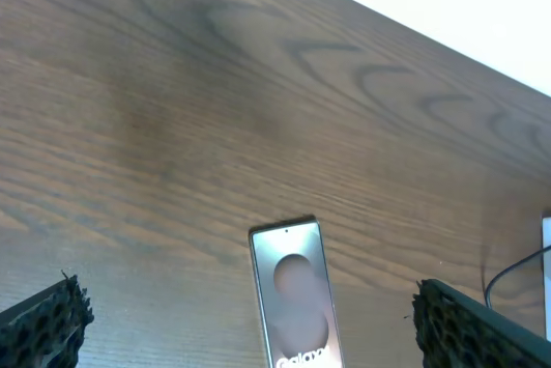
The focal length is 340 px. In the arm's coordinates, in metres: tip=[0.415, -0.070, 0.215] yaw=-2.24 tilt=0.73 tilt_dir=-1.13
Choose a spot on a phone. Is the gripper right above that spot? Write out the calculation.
Phone: pixel (297, 310)
Going straight down, the gripper lands at: (149, 262)
Error right in the picture: about 0.147 m
Error up in the picture: about -0.048 m
Picture right, in the arm's axes = (cos(yaw), sin(yaw)) = (cos(-2.24), sin(-2.24)) = (-0.620, -0.784)
Picture up, in the arm's axes = (-sin(yaw), cos(yaw)) = (0.784, -0.620)
Move = error right * picture right + error up * picture up = 0.147 * (-0.620, -0.784) + (-0.048) * (0.784, -0.620) = (-0.129, -0.085) m
New position = tip + move = (0.415, -0.070) + (-0.129, -0.085) = (0.286, -0.155) m
Distance to move = sqrt((-0.129)^2 + (-0.085)^2) = 0.154 m
Lined up (within 0.02 m)? 0.154 >= 0.02, so no
